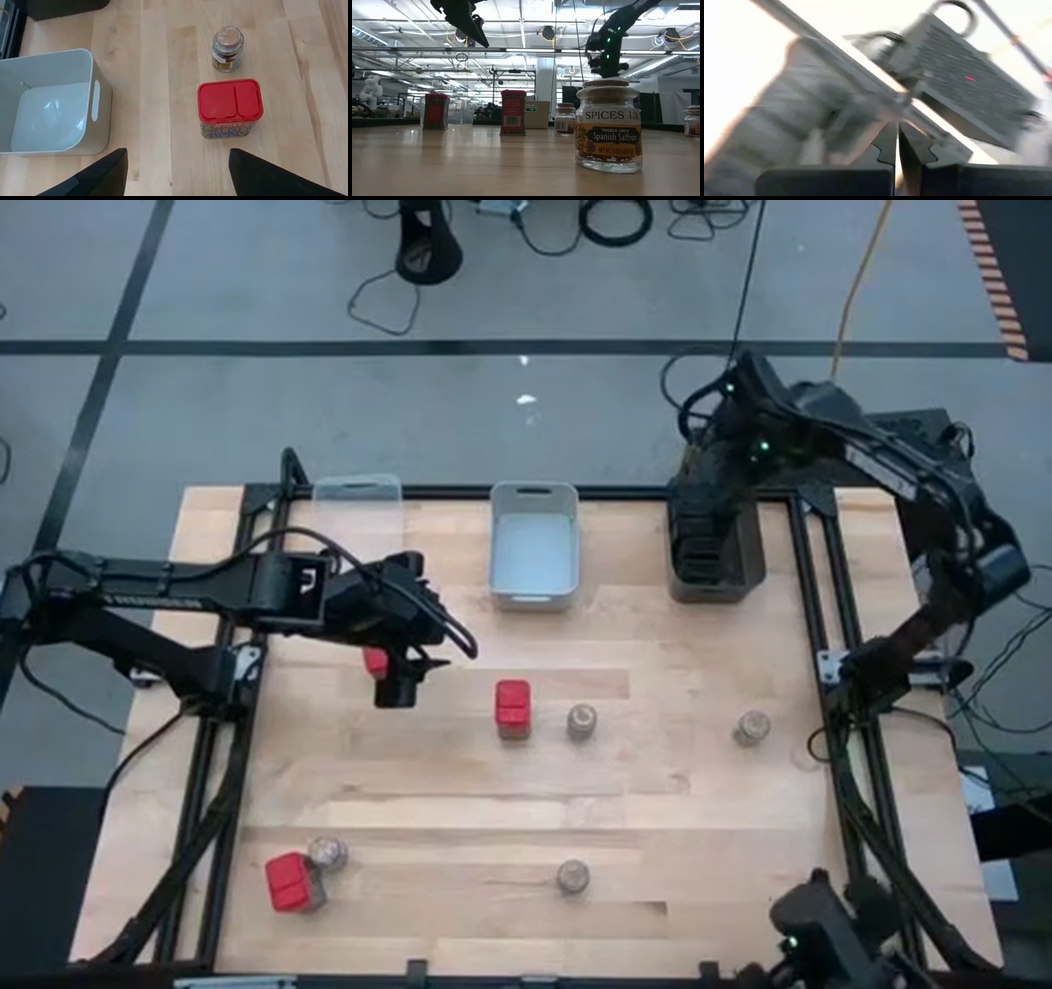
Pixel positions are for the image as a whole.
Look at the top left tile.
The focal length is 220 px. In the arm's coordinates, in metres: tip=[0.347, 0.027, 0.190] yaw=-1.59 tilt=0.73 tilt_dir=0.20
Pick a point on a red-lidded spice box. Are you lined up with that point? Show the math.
Red-lidded spice box: pixel (231, 108)
Where the gripper would land if lowered straight down: (195, 188)
Error right in the image ~ 0.045 m
Error up in the image ~ 0.074 m
Image right, in the arm's axes = (cos(yaw), sin(yaw)) = (cos(-1.59), sin(-1.59)) = (-0.019, -1.000)
Image up, in the arm's axes = (-sin(yaw), cos(yaw)) = (1.000, -0.019)
Move = error right * image right + error up * image up = 0.045 * (-0.019, -1.000) + 0.074 * (1.000, -0.019) = (0.073, -0.046) m
Target = tip + move = (0.347, 0.027) + (0.073, -0.046) = (0.420, -0.019) m
Distance to move = sqrt(0.073**2 + (-0.046)**2) = 0.086 m
Lined up (within 0.02 m)? 0.086 >= 0.02, so no
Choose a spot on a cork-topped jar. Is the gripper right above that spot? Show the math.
Cork-topped jar: pixel (227, 48)
Where the gripper would land if lowered straight down: (195, 188)
Error right in the image ~ 0.054 m
Error up in the image ~ 0.167 m
Image right, in the arm's axes = (cos(yaw), sin(yaw)) = (cos(-1.59), sin(-1.59)) = (-0.019, -1.000)
Image up, in the arm's axes = (-sin(yaw), cos(yaw)) = (1.000, -0.019)
Move = error right * image right + error up * image up = 0.054 * (-0.019, -1.000) + 0.167 * (1.000, -0.019) = (0.166, -0.057) m
Target = tip + move = (0.347, 0.027) + (0.166, -0.057) = (0.513, -0.030) m
Distance to move = sqrt(0.166**2 + (-0.057)**2) = 0.176 m
Lined up (within 0.02 m)? 0.176 >= 0.02, so no
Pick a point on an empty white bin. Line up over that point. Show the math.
Empty white bin: pixel (30, 104)
Where the gripper would land if lowered straight down: (195, 188)
Error right in the image ~ -0.278 m
Error up in the image ~ 0.146 m
Image right, in the arm's axes = (cos(yaw), sin(yaw)) = (cos(-1.59), sin(-1.59)) = (-0.019, -1.000)
Image up, in the arm's axes = (-sin(yaw), cos(yaw)) = (1.000, -0.019)
Move = error right * image right + error up * image up = -0.278 * (-0.019, -1.000) + 0.146 * (1.000, -0.019) = (0.151, 0.275) m
Target = tip + move = (0.347, 0.027) + (0.151, 0.275) = (0.498, 0.302) m
Distance to move = sqrt(0.151**2 + 0.275**2) = 0.314 m
Already lined up (within 0.02 m)? 0.314 >= 0.02, so no
